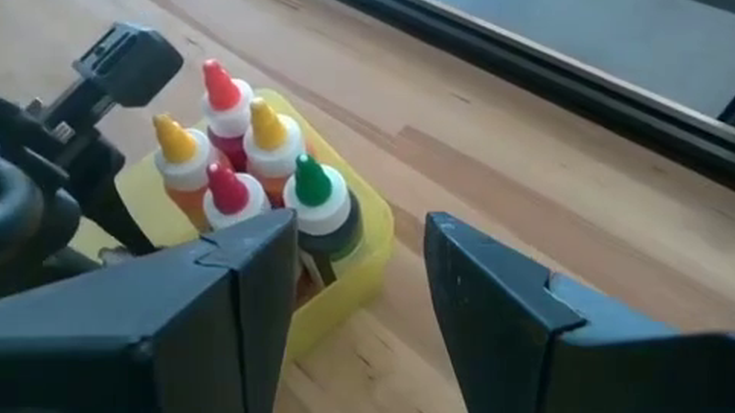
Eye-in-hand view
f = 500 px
<question>The yellow tray at (322, 313): how do the jaws need to move on all three axes to get there? A rough figure will do.</question>
<answer>1 cm to the left, 11 cm down and 11 cm forward</answer>
<question>Straight-line distance, gripper fingertips to the bottle at (319, 195)? A rough figure will do.</question>
<answer>10 cm</answer>
<question>Give the distance from the end effector fingertips to the white cap at (227, 122). A rough figure will do.</question>
<answer>15 cm</answer>
